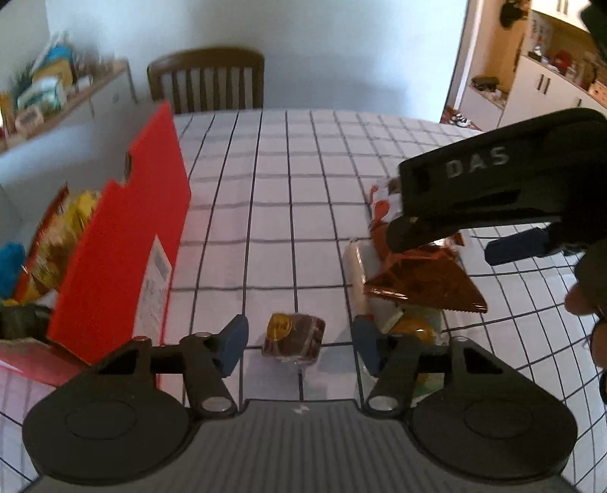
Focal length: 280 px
Say how much deeper the surface at (287, 385) sits than the surface at (526, 153).
A. 0.194 m B. 0.101 m C. 0.027 m D. 0.052 m
B
Roughly how much farther back than the small brown wrapped cake seen at (294, 335) is the bench seen at (205, 58)?
A. 0.383 m B. 0.590 m C. 0.910 m D. 1.401 m
B
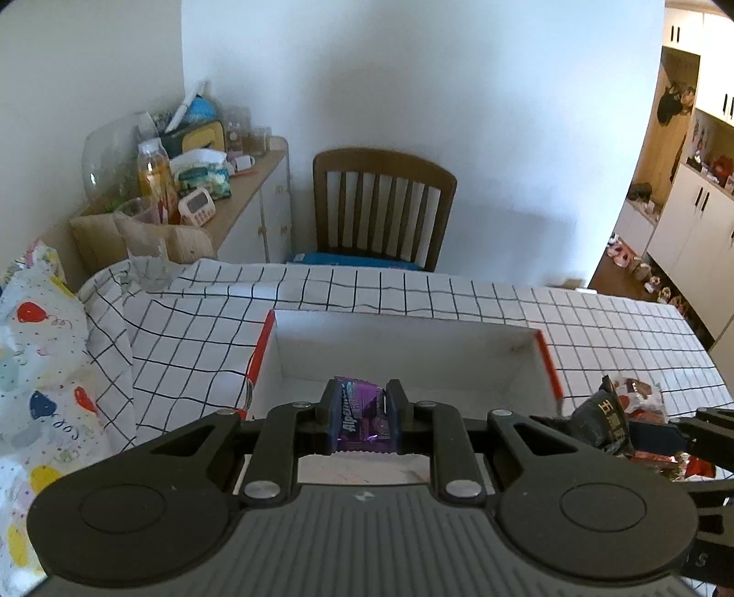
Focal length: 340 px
Say how much deeper the wooden chair seen at (383, 207) sits than the open box seen at (408, 335).
A. 0.409 m B. 0.741 m C. 0.225 m D. 1.343 m
B
Roughly how much farther back than the black-and-white checked cloth seen at (193, 331) is the sideboard seen at (248, 202)?
A. 0.488 m B. 0.902 m C. 0.264 m
C
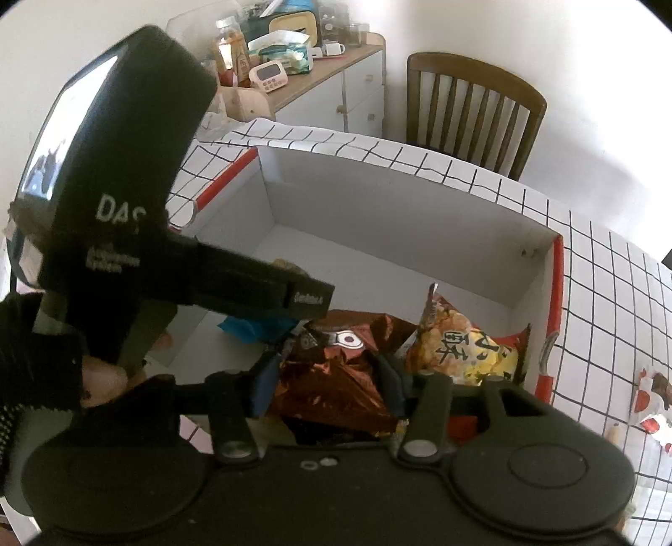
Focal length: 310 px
Say how much deeper the surface at (567, 345) sits than the yellow snack bag seen at (466, 344).
A. 0.128 m B. 0.215 m C. 0.076 m D. 0.045 m
C
Roughly how much farther back than the surface at (396, 500) is the surface at (177, 150)?
A. 0.069 m B. 0.034 m
B
